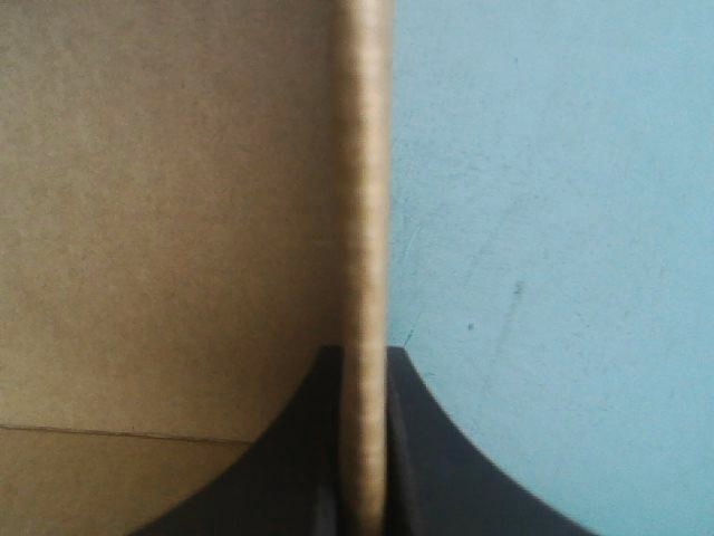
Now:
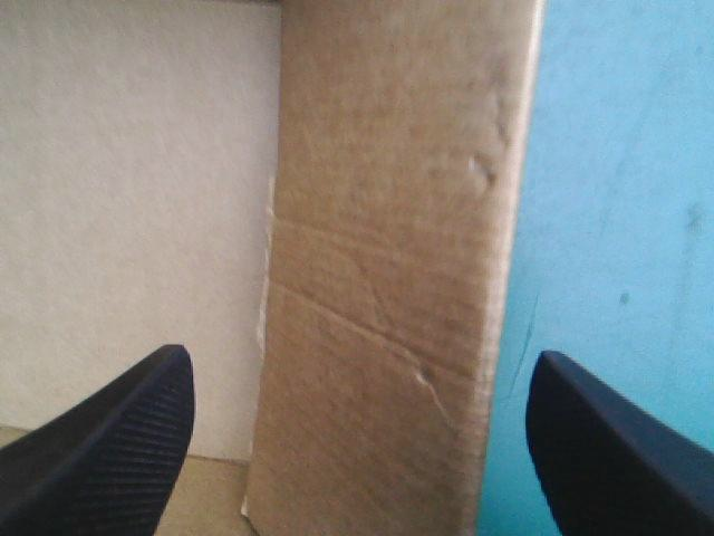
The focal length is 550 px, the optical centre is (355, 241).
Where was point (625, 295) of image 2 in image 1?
[471, 325]
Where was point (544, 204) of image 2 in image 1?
[437, 258]
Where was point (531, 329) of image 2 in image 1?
[411, 334]
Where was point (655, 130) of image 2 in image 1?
[507, 232]
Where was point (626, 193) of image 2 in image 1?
[484, 264]
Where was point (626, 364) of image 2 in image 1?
[463, 369]
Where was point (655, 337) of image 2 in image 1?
[483, 356]
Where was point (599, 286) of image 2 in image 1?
[457, 316]
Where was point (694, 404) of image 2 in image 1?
[497, 404]
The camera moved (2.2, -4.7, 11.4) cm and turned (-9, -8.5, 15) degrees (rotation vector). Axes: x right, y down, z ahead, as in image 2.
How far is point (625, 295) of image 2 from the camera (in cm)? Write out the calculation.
Match in image 1: (471, 325)
Lens distortion: small
With the camera's turn undone = (471, 325) rotated by (9, 8.5, -15) degrees = (565, 196)
Shift in y = 196 - 295 = -99 px
Pixels from centre = 196 - 241 = -45 px
Depth = (focal length * move down - pixels from centre * move ahead) / shift = (550 * (-4.7) - (-45) * 11.4) / (-99) = (-2585 - (-513)) / (-99) = -2072 / (-99) = 20.9 cm
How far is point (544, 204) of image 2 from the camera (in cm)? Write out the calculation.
Match in image 1: (437, 258)
Lens distortion: small
With the camera's turn undone = (437, 258) rotated by (9, 8.5, -15) degrees = (514, 137)
Shift in y = 137 - 204 = -67 px
Pixels from centre = 137 - 241 = -104 px
Depth = (focal length * move down - pixels from centre * move ahead) / shift = (550 * (-4.7) - (-104) * 11.4) / (-67) = (-2585 - (-1185.6)) / (-67) = -1399.4 / (-67) = 20.9 cm
